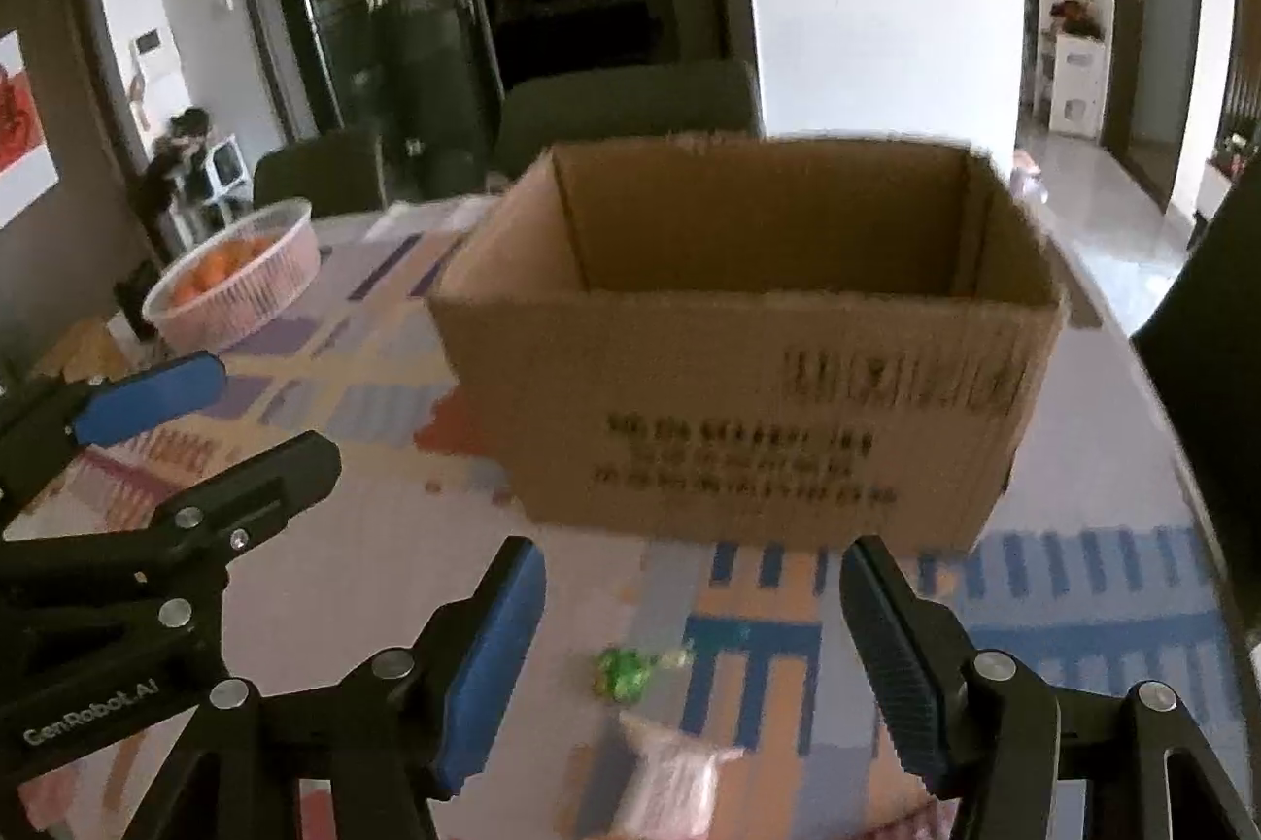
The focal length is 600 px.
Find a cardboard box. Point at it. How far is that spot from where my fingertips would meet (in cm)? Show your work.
Where the fingertips would meet: at (697, 550), depth ≈ 12.9 cm
Cardboard box: at (800, 345), depth ≈ 18.9 cm
Forward = object depth - fingertip depth = 18.9 - 12.9 = 6.0 cm
Right of the fingertips ≈ 3.3 cm
Down from the fingertips ≈ -4.9 cm
Straight-line distance = √(forward² + right² + down²) = √(6.0² + 3.3² + (-4.9)²) = 8.4 cm
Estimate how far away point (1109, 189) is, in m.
2.196
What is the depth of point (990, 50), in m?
1.048
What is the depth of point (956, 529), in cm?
24.6
